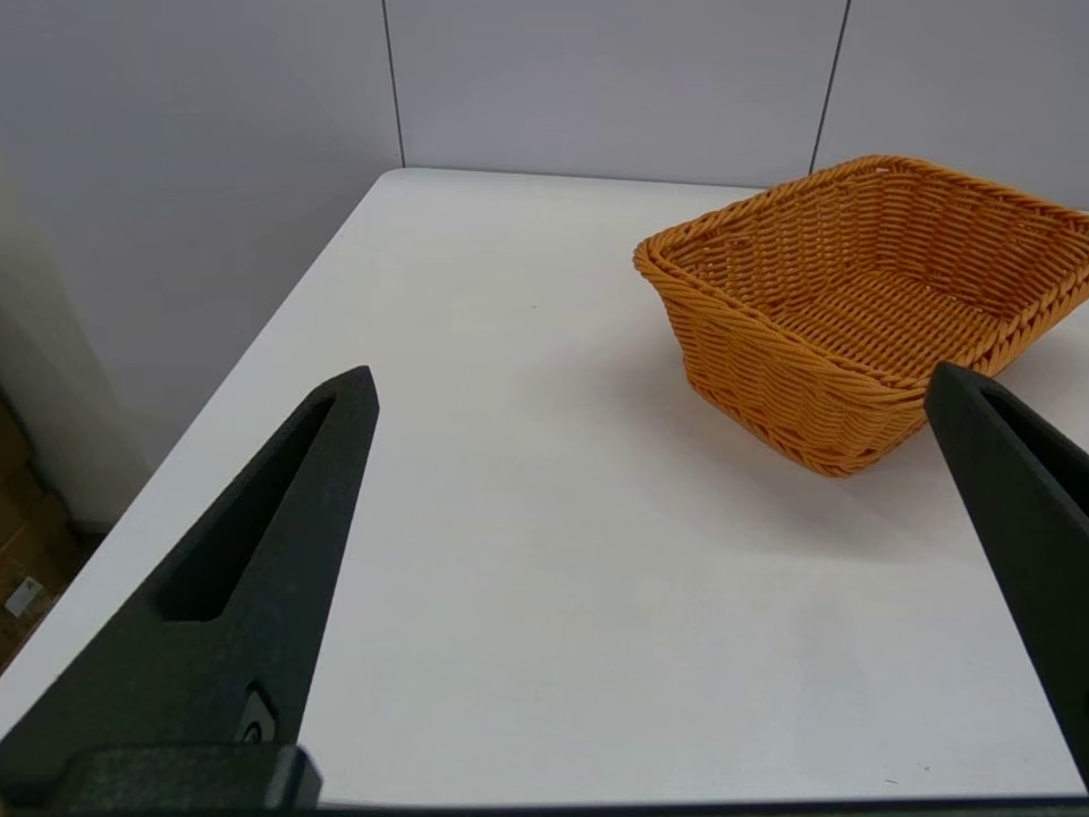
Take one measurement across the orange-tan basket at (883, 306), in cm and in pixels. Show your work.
True span ≈ 27.2 cm
Edges: (691, 383), (1068, 208)
Span in pixels = √((1068 - 691)² + (383 - 208)²) = 416 px
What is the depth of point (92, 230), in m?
0.780
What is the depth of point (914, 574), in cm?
35.4
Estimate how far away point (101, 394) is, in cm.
100.7
